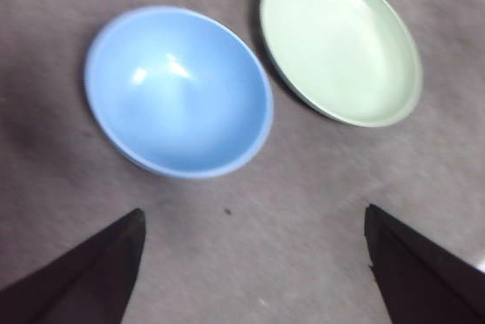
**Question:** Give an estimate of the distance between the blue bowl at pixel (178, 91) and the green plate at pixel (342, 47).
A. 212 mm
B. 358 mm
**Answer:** A. 212 mm

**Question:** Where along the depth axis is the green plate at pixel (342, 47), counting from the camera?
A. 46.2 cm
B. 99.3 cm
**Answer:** A. 46.2 cm

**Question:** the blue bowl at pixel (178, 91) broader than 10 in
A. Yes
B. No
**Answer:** B. No

